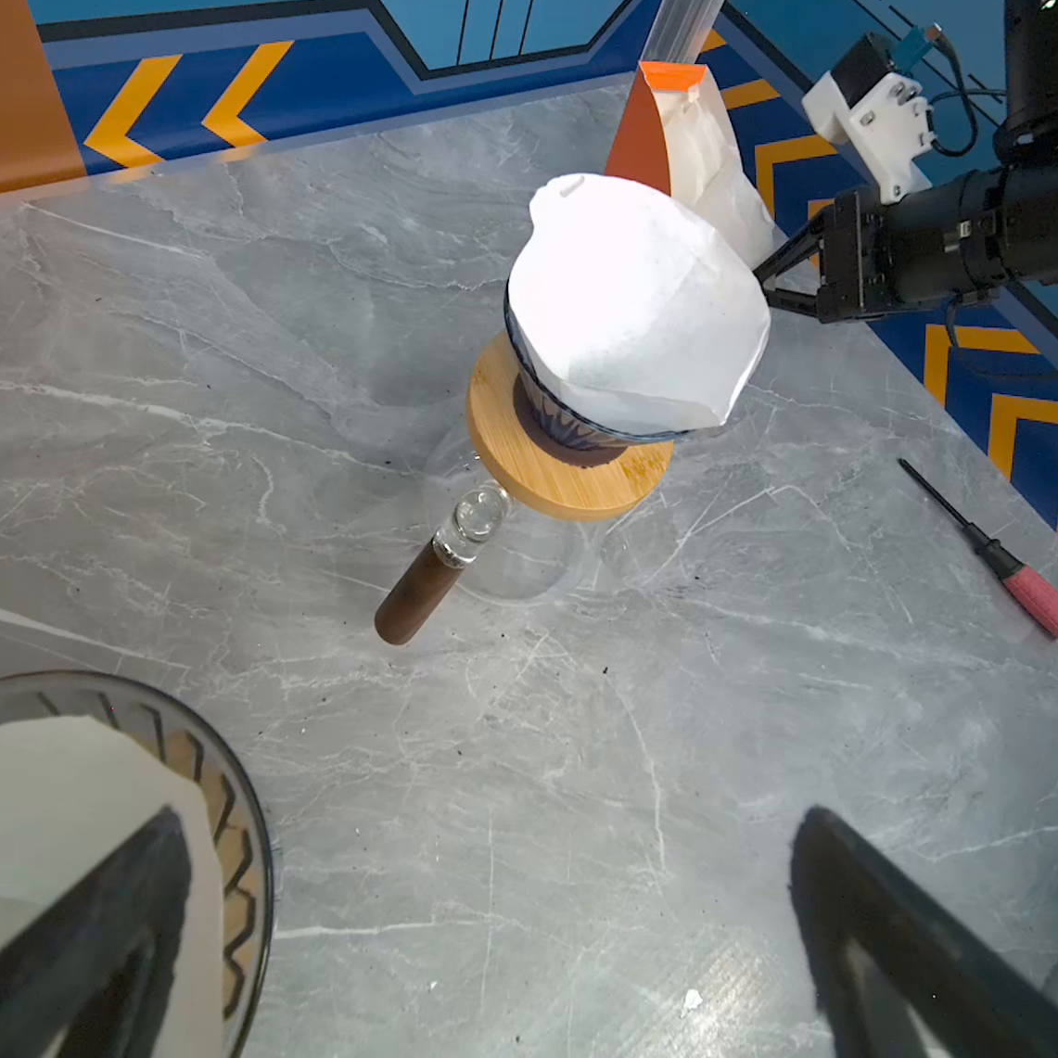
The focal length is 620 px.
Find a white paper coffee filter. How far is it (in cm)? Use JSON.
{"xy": [638, 299], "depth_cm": 24.1}
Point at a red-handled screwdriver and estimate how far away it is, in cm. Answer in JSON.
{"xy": [1039, 600], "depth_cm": 45.3}
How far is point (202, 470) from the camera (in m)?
0.36
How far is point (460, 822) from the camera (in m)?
0.32
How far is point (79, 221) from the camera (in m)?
0.42
